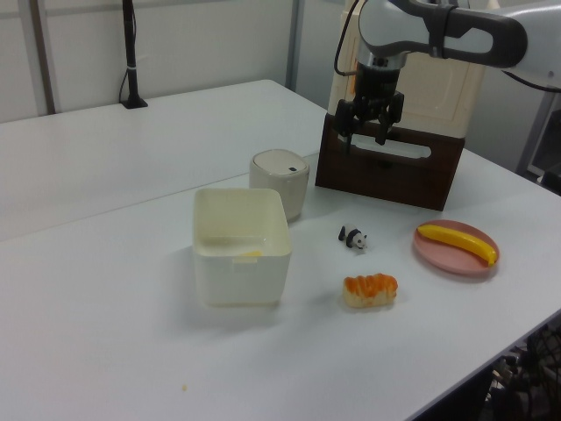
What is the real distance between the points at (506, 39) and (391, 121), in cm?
39.1
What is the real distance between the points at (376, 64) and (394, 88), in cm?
6.4
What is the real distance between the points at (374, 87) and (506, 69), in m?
0.291
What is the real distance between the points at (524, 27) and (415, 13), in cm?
14.4
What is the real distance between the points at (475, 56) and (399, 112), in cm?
35.0
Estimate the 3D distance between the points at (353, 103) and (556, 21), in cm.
38.8
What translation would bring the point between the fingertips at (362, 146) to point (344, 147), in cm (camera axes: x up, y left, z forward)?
-0.6, 3.9, -3.7
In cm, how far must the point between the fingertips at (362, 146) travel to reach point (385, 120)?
6.7
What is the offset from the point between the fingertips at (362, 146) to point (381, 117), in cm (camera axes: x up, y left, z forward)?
5.4, -3.4, -2.1
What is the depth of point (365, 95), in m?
0.951
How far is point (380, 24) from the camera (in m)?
0.754
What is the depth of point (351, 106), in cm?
95.1
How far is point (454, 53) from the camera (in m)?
0.698
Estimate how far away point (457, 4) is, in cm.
79.4
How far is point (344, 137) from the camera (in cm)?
99.5
